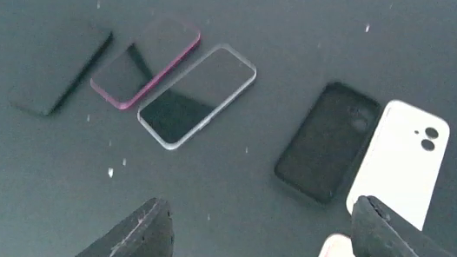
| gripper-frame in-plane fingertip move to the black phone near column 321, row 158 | right: 6.9 centimetres, then down: 15.6 centimetres |
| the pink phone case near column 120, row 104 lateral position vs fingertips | left: 17.0 centimetres |
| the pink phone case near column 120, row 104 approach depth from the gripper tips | 29.4 centimetres |
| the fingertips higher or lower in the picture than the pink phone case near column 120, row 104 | lower |
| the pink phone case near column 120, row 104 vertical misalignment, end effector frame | down: 11.8 centimetres |
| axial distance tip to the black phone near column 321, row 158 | 24.1 centimetres |
